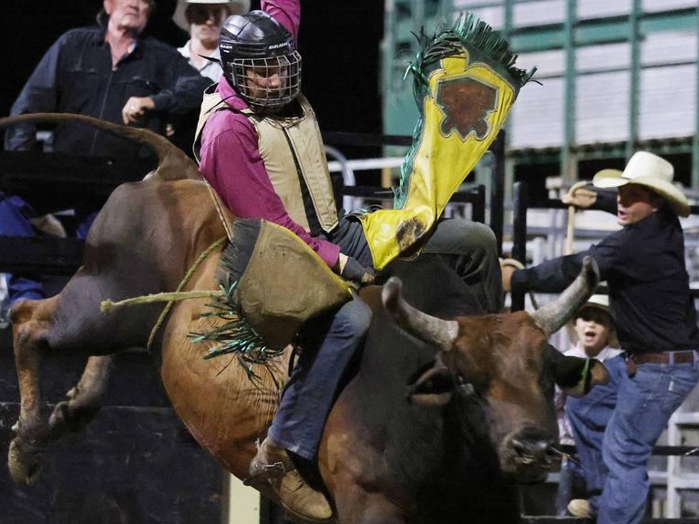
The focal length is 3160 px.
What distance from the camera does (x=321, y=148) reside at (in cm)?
1058

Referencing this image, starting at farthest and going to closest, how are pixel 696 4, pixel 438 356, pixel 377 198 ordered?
pixel 696 4 > pixel 377 198 > pixel 438 356

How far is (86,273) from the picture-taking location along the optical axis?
38.0ft

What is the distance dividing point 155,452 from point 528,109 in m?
35.1

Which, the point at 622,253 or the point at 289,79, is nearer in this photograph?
the point at 289,79

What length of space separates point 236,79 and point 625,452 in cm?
330

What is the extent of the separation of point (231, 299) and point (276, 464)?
0.54 m

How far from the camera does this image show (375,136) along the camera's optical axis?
13.5 m

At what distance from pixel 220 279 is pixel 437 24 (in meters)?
1.59

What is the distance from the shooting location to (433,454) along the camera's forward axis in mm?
9577

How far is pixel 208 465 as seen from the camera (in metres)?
12.5

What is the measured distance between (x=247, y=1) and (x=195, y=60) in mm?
596

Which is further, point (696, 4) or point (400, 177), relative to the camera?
point (696, 4)

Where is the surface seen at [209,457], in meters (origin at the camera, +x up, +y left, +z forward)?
(-0.77, 0.56, 12.49)

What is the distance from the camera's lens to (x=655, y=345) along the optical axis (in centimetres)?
1305

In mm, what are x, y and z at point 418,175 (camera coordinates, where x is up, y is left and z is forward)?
(289, -231, 10544)

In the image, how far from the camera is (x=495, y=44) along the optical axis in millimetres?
10884

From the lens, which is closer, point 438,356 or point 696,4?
point 438,356

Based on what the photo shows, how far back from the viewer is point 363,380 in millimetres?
9917

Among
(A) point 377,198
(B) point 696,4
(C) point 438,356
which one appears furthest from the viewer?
(B) point 696,4

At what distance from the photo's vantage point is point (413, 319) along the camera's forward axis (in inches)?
359

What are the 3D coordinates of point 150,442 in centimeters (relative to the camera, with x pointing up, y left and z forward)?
(-71, 78, 1234)

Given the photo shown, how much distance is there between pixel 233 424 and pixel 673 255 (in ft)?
10.5
